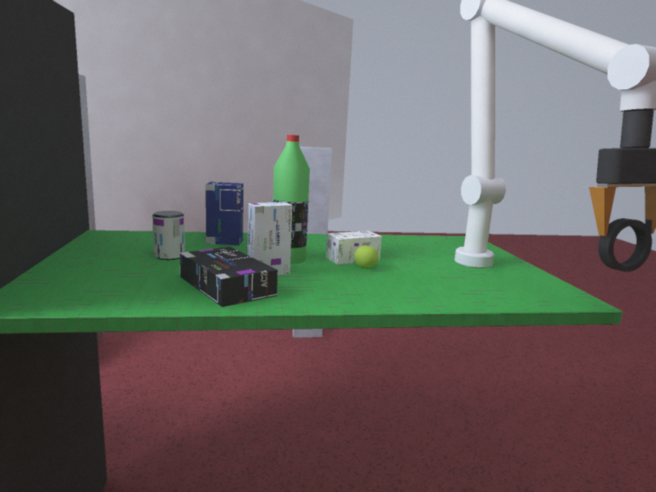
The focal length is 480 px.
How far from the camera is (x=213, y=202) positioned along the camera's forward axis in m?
1.30

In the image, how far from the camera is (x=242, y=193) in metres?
1.34

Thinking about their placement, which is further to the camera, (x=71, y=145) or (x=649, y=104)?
(x=71, y=145)

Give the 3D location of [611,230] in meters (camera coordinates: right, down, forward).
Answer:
(0.522, -0.029, 0.885)

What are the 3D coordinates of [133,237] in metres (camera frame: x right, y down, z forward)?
(-0.553, -0.024, 1.363)

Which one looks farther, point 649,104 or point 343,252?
point 343,252

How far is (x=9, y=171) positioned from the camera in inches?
37.49

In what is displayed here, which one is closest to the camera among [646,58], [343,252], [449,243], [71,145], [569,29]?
[646,58]

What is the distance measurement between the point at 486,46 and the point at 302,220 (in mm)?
624

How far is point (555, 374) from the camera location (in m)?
2.55

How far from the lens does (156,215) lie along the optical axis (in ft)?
3.75

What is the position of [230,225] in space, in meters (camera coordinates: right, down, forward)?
(-0.270, -0.055, 1.321)

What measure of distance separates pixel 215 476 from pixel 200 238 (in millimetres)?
884

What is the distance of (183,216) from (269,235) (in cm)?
25.4

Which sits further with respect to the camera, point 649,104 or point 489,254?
point 489,254

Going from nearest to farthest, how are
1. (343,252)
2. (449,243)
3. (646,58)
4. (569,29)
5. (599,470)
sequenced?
(646,58) < (569,29) < (343,252) < (449,243) < (599,470)

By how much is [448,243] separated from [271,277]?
0.74 metres

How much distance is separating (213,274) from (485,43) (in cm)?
86.3

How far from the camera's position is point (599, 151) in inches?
34.34

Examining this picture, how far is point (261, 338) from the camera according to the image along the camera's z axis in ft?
9.13

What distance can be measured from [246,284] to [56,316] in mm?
325

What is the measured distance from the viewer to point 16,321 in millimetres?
804

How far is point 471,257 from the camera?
1.24 m
